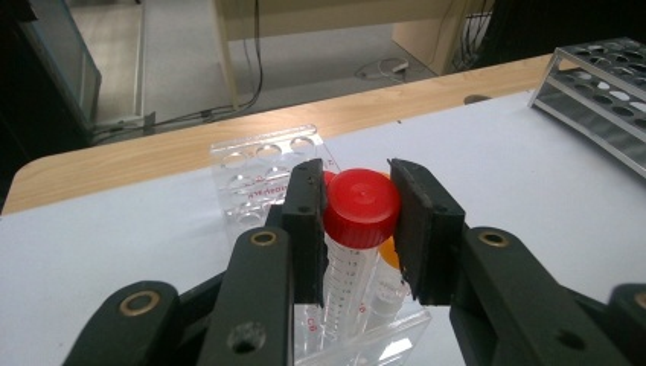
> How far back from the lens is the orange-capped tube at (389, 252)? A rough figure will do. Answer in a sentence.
The distance from the camera to the orange-capped tube at (389, 252) is 10 cm.
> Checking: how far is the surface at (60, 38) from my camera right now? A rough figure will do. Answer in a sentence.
The photo places the surface at (60, 38) at a depth of 125 cm.
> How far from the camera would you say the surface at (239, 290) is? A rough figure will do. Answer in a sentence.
The camera sees the surface at (239, 290) at a depth of 6 cm.
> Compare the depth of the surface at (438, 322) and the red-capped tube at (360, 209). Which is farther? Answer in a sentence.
In terms of distance to the camera, between the surface at (438, 322) and the red-capped tube at (360, 209) the larger belongs to the surface at (438, 322).
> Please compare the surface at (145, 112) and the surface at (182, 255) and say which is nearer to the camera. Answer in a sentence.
In this photo, of the surface at (145, 112) and the surface at (182, 255), the one closer to the camera is the surface at (182, 255).
